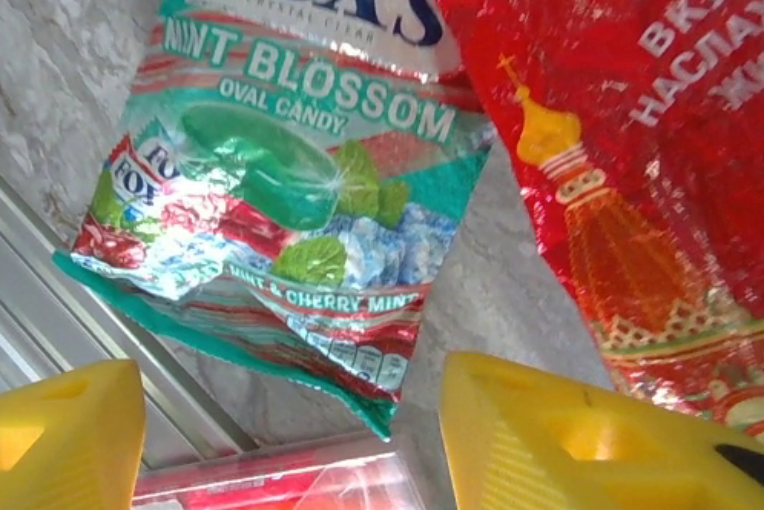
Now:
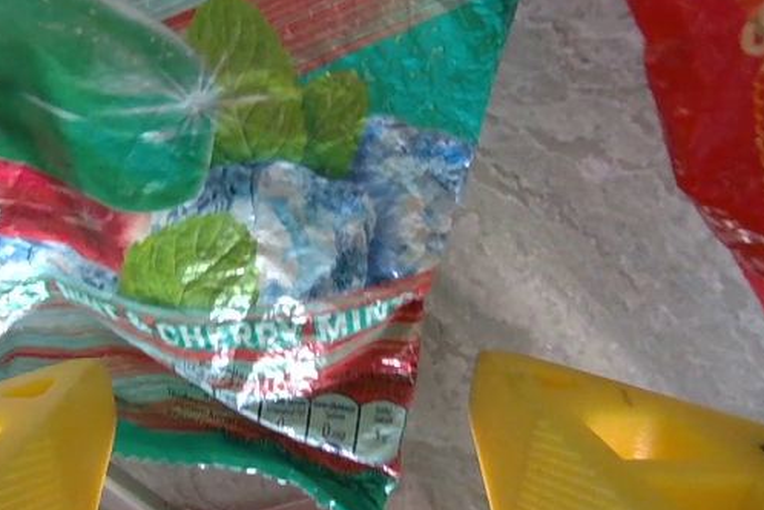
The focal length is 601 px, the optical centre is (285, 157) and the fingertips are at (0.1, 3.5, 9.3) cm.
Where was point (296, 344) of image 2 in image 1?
[356, 311]
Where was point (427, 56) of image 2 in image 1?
[438, 179]
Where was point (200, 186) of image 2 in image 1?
[327, 222]
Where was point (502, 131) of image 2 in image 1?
[479, 220]
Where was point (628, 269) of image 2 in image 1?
[543, 307]
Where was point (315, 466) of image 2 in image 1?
[352, 392]
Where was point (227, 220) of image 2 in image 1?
[335, 241]
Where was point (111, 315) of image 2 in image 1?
[259, 285]
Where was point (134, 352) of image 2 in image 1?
[261, 311]
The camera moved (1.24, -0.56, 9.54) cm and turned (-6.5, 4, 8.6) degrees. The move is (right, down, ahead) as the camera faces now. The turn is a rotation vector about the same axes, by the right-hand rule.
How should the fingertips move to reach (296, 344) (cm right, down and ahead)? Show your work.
In image 1: (356, 311)
Lens distortion: small
Corrected for the turn = (356, 311) rotated by (6.5, -4, -8.6) degrees = (329, 231)
Disparity in y = 231 - 344 = -113 px
Pixels from centre = 231 - 157 = 74 px
Depth = (focal length × move down - pixels from centre × move ahead) / disparity = (601 × (-0.56) - 74 × 9.54) / (-113) = (-336.56 - 705.96) / (-113) = -1042.52 / (-113) = 9.2 cm
Right of the camera = (x - centre x) × depth / focal length = (296 - 285) × 9.2 / 601 = 0.2 cm
Down from the camera = (y - centre y) × depth / focal length = (344 - 157) × 9.2 / 601 = 2.9 cm
Offset = (right, down, depth) - fingertips = (0.2, 2.9, 9.2) - (0.1, 3.5, 9.3) = (0.1, -0.6, -0.1) cm
Would closing now pinch that exact spot? yes
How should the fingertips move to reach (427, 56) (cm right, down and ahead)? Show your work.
In image 1: (438, 179)
Lens distortion: small
Corrected for the turn = (438, 179) rotated by (6.5, -4, -8.6) degrees = (391, 91)
Disparity in x = 391 - 427 = -36 px
Pixels from centre = 391 - 285 = 106 px
Depth = (focal length × move right - pixels from centre × move ahead) / disparity = (601 × 1.24 - 106 × 9.54) / (-36) = (745.24 - 1011.24) / (-36) = -266 / (-36) = 7.4 cm
Right of the camera = (x - centre x) × depth / focal length = (427 - 285) × 7.4 / 601 = 1.7 cm
Down from the camera = (y - centre y) × depth / focal length = (56 - 157) × 7.4 / 601 = -1.2 cm
Offset = (right, down, depth) - fingertips = (1.7, -1.2, 7.4) - (0.1, 3.5, 9.3) = (1.6, -4.7, -1.9) cm
Would closing now pinch that exact spot? no
